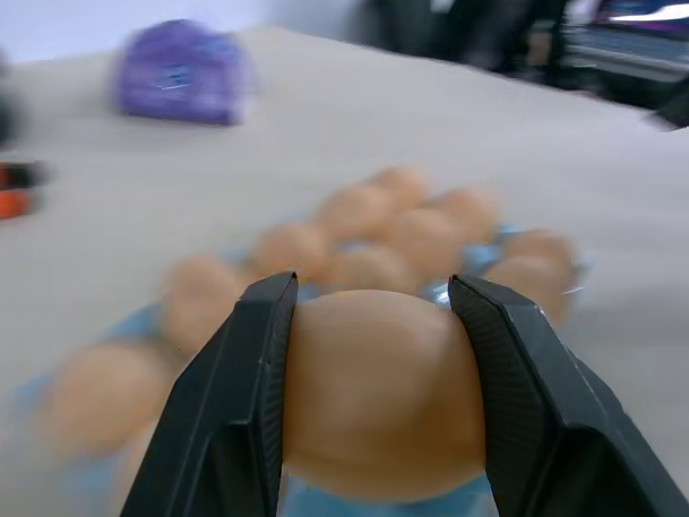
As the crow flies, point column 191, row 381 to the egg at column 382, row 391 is 0.03 m.
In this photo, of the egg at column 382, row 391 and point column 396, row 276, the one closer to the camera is the egg at column 382, row 391.
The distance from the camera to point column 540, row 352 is 0.07 m.
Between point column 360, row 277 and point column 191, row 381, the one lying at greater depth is point column 360, row 277.
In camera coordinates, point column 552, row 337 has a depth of 0.07 m.
